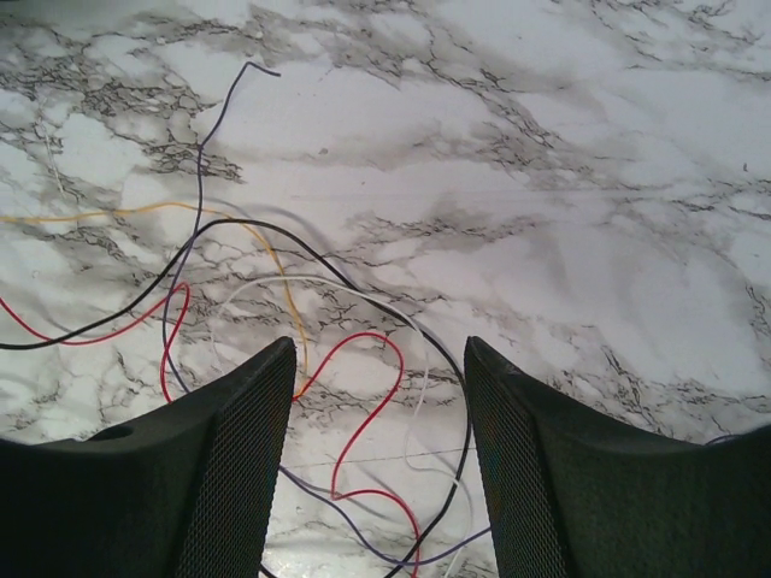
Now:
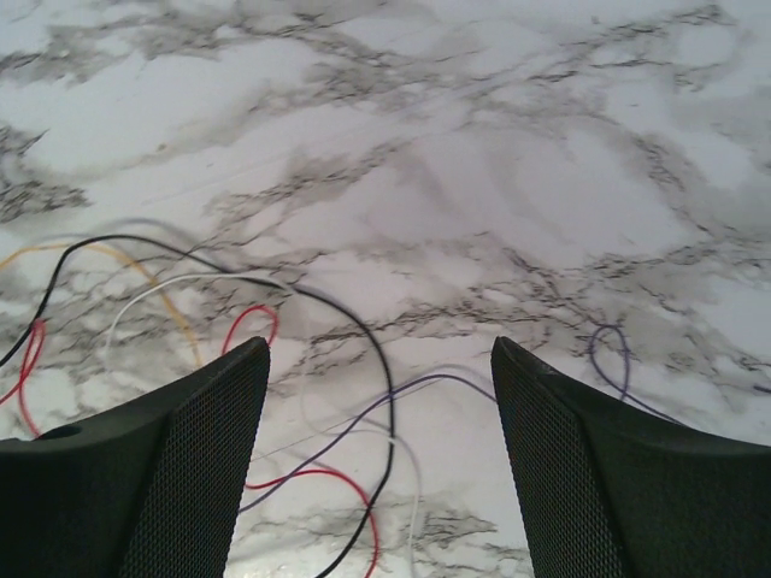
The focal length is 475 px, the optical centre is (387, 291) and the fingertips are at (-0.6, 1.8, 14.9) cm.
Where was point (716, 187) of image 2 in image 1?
out of view
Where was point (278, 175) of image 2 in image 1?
[423, 213]
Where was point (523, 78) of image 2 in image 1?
[667, 198]
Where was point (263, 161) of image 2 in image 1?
[412, 196]
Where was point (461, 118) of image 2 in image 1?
[602, 217]
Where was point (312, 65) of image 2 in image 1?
[482, 123]
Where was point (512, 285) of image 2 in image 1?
[600, 381]
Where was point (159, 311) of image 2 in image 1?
[278, 301]
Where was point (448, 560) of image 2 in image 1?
out of view
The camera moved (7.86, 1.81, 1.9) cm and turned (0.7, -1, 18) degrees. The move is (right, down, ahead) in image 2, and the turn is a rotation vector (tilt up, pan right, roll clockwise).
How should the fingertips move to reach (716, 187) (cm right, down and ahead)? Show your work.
Match in image 1: out of view, so can't triangulate
Depth by eye ≈ 27.5 cm
Right of the camera ≈ 19.3 cm
Down from the camera ≈ -6.1 cm
From the fingertips = (right, down, depth) − fingertips = (19.3, -6.1, 27.5) − (-0.6, 1.8, 14.9) = (19.9, -7.9, 12.6) cm
Would closing now pinch that exact spot? no
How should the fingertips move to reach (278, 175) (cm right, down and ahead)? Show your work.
Match in image 1: (423, 213)
Lens distortion: small
Without the rotation = (423, 213) rotated by (-0.7, 1, -18) degrees = (406, 210)
Parallax in x = 406 − 278 = 128 px
Pixels from centre = 406 − 387 = 19 px
Depth = (focal length × move right − pixels from centre × move ahead) / parallax = (475 × 7.86 − 19 × 1.9) / 128 = (3733.5 − 36.1) / 128 = 3697.4 / 128 = 28.9 cm
Right of the camera = (x − centre x) × depth / focal length = (278 − 387) × 28.9 / 475 = -6.6 cm
Down from the camera = (y − centre y) × depth / focal length = (175 − 291) × 28.9 / 475 = -7.1 cm
From the fingertips = (right, down, depth) − fingertips = (-6.6, -7.1, 28.9) − (-0.6, 1.8, 14.9) = (-6.0, -8.9, 14.0) cm
Would closing now pinch that exact spot? no
